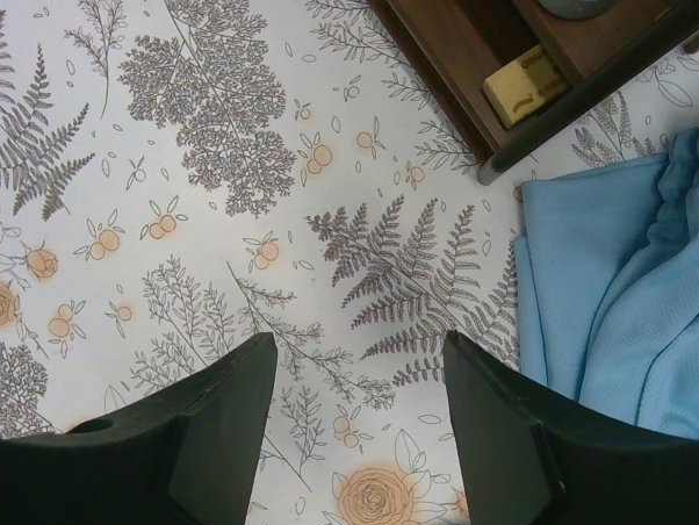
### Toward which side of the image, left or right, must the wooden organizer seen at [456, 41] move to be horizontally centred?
left

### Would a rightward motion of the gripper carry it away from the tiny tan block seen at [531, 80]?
no

